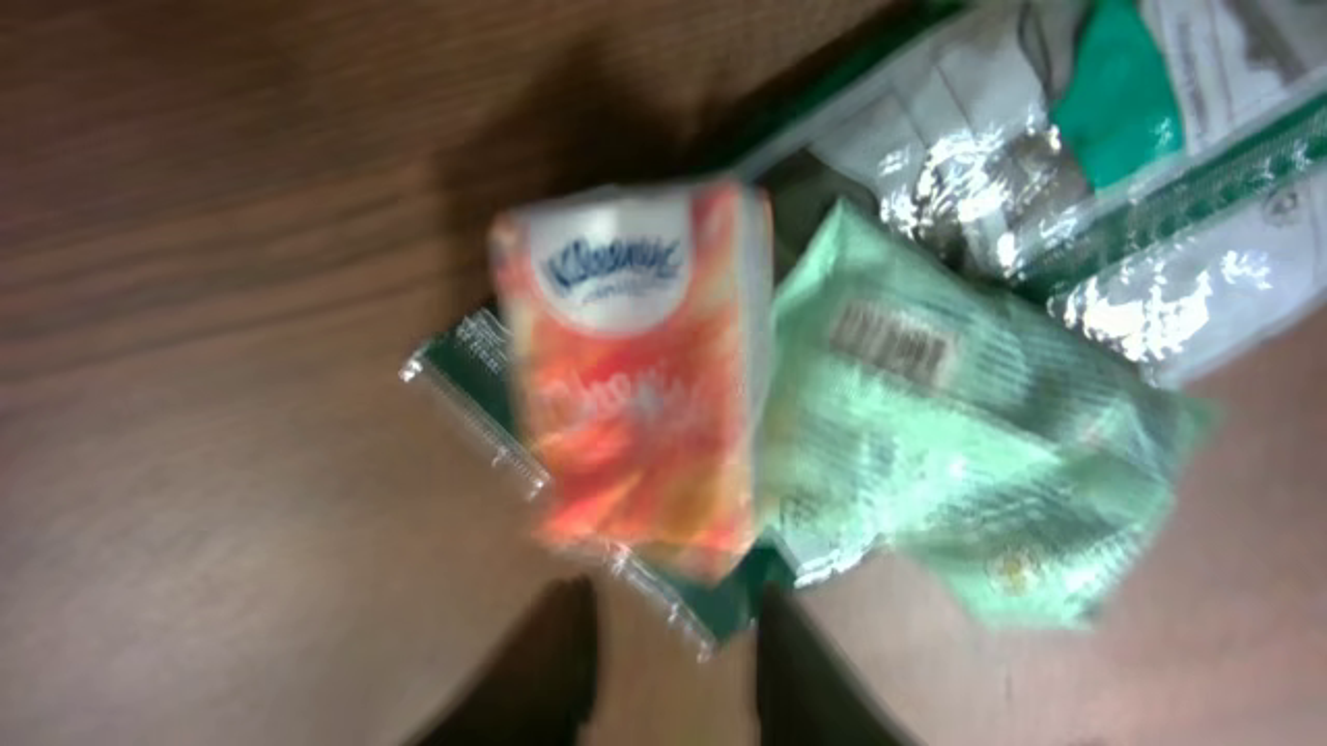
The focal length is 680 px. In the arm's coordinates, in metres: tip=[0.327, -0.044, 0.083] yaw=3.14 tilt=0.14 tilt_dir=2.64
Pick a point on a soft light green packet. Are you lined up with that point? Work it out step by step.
Soft light green packet: pixel (975, 444)
Going straight down, the gripper lands at: (636, 479)
Gap right in the image ~ 0.077 m
Gap up in the image ~ -0.009 m, ignoring height (the point only appears above the landing spot because of the viewpoint)
Image right, in the arm's axes = (cos(yaw), sin(yaw)) = (cos(3.14), sin(3.14)) = (-1.000, 0.002)
Image up, in the arm's axes = (-sin(yaw), cos(yaw)) = (-0.002, -1.000)
Move = gap right * image right + gap up * image up = 0.077 * (-1.000, 0.002) + (-0.009) * (-0.002, -1.000) = (-0.077, 0.009) m
Target = tip + move = (0.327, -0.044) + (-0.077, 0.009) = (0.250, -0.035) m
Length of the move = sqrt((-0.077)**2 + 0.009**2) = 0.078 m
Lined up (within 0.02 m)? 0.078 >= 0.02, so no
